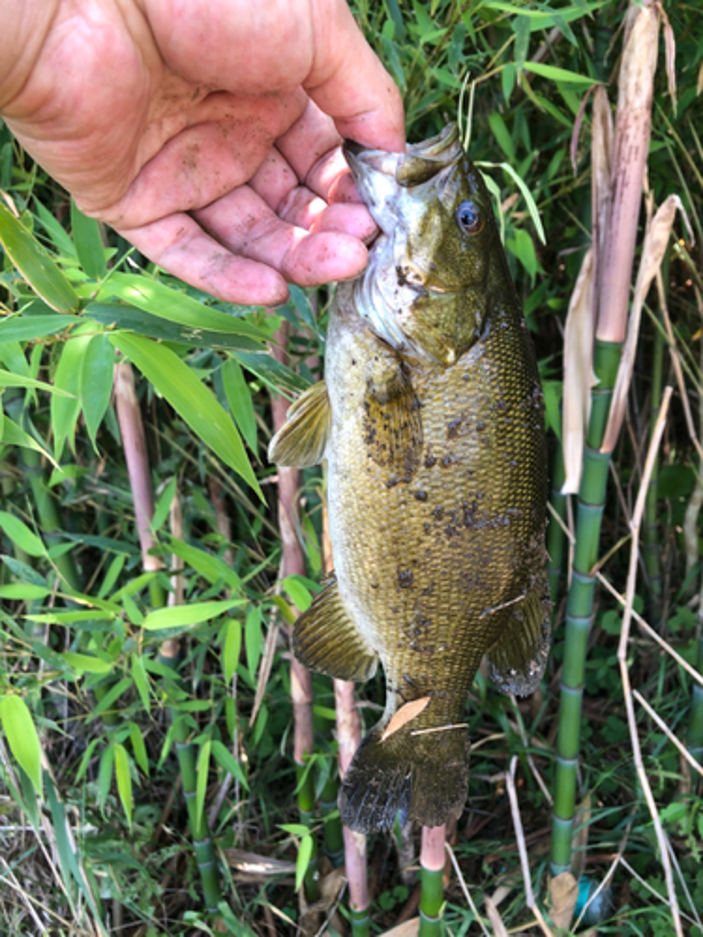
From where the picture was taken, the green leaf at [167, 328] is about 47 centimeters away.
